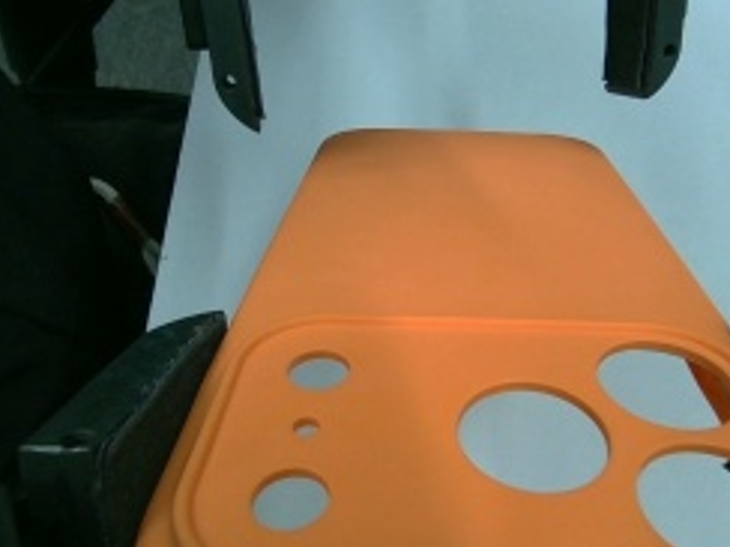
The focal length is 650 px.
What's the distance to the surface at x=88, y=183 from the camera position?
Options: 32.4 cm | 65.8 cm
32.4 cm
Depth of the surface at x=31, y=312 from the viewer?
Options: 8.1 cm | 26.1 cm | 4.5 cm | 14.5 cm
26.1 cm
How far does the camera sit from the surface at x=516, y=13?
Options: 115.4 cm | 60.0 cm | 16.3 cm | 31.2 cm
31.2 cm
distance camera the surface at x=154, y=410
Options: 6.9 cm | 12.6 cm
6.9 cm
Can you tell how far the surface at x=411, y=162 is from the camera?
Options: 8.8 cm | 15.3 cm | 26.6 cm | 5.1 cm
15.3 cm
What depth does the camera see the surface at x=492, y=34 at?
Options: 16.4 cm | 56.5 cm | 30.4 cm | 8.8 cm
30.4 cm
